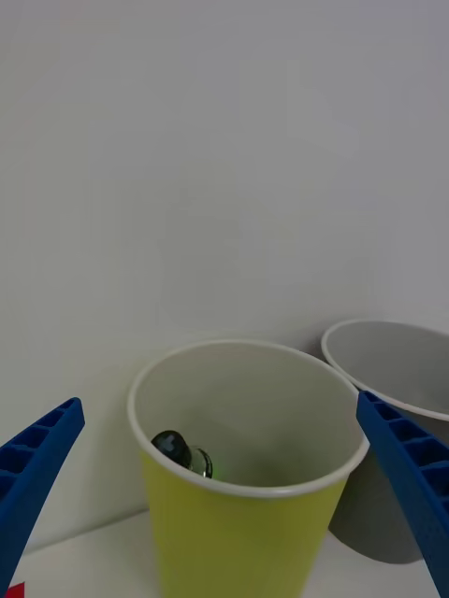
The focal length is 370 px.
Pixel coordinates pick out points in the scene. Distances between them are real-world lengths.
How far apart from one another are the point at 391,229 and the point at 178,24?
338mm

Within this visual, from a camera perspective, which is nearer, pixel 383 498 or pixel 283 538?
pixel 283 538

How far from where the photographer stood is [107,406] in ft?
1.271

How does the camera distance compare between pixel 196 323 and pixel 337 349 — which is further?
pixel 337 349

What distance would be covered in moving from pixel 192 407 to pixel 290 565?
0.171 metres

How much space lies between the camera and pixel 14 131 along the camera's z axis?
0.277m

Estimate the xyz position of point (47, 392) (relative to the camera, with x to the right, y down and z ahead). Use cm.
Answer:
(-17.0, 8.9, 35.3)

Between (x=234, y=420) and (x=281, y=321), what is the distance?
0.425 feet

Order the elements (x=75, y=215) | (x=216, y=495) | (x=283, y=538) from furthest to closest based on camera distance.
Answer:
(x=75, y=215), (x=283, y=538), (x=216, y=495)

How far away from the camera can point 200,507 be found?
256 millimetres

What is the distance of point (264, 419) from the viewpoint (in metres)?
0.420

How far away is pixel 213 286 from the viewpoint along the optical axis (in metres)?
0.387

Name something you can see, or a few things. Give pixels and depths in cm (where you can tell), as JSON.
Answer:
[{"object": "bottle", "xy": [184, 455]}, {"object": "light green bin", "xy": [234, 533], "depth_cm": 26.4}]

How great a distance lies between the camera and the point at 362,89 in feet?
1.321

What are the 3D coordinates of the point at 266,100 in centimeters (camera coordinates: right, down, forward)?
(4.2, -19.7, 35.9)

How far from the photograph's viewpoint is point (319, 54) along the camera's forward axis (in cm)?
37.1

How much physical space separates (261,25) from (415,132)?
9.25 inches

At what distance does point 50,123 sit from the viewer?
0.285 metres
